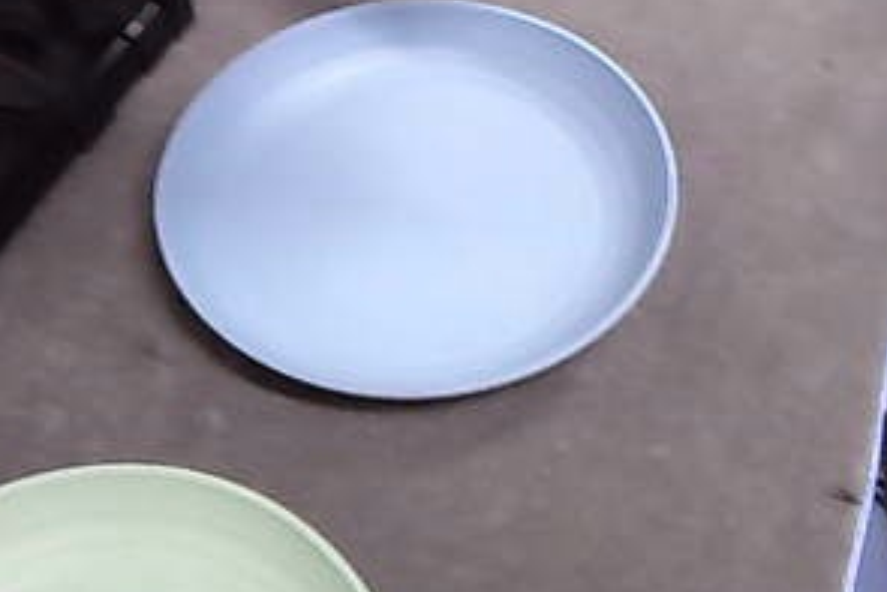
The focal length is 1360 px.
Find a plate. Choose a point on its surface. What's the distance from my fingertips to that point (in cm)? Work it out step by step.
Where the fingertips would meet: pixel (429, 452), depth ≈ 13.3 cm
Plate: pixel (416, 196), depth ≈ 54.8 cm
Forward = object depth − fingertip depth = 54.8 − 13.3 = 41.5 cm
Right of the fingertips ≈ -0.5 cm
Down from the fingertips ≈ -1.9 cm
Distance = √(forward² + right² + down²) = √(41.5² + (-0.5)² + (-1.9)²) = 41.5 cm
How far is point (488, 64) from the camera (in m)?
0.588
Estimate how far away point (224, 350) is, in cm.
50.6
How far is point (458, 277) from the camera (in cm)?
52.1
